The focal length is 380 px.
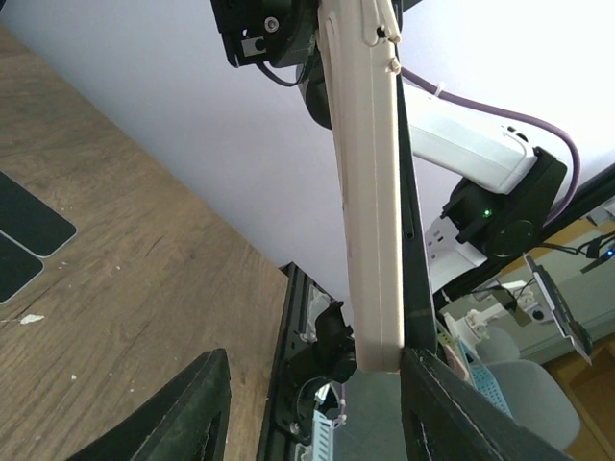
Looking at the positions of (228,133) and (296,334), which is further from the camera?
(228,133)

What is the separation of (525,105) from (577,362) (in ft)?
11.78

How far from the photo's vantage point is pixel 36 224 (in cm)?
41.8

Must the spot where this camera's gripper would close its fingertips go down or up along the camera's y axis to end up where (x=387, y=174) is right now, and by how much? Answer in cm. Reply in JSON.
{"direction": "up", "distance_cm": 4.9}

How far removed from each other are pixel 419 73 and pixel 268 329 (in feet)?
1.71

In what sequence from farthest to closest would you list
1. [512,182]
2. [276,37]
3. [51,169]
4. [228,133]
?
[228,133]
[51,169]
[512,182]
[276,37]

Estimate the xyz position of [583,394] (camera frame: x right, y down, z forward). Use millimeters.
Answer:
(2300, 1356, 3143)

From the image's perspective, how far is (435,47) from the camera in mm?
647

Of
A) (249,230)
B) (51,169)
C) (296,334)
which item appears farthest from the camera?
(249,230)

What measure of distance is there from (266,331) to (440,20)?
1.960 ft

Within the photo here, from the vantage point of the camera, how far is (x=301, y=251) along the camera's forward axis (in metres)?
0.85

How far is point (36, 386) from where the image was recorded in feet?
1.06

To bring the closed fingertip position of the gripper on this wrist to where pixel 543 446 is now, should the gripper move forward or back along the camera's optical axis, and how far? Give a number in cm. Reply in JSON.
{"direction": "back", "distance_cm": 4.2}

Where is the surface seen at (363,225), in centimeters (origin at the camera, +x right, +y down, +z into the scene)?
(1.3, -0.2, 9.1)

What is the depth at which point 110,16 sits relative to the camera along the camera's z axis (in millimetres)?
659

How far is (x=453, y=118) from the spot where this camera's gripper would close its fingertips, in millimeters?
315

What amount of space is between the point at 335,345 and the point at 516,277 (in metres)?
0.55

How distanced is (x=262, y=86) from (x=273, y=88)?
20 mm

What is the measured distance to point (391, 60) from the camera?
0.09 metres

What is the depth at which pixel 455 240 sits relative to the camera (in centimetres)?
43.9

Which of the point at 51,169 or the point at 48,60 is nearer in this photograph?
the point at 51,169

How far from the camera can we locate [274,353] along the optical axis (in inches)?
23.74

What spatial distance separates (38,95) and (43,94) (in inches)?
0.51

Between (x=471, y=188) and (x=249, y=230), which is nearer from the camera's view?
(x=471, y=188)

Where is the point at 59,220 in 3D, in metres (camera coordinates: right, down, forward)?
(-0.301, -0.016, 0.445)

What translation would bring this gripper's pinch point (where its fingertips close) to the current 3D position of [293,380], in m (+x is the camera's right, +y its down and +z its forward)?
(-0.027, 0.184, 0.465)

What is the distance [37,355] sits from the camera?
340 mm
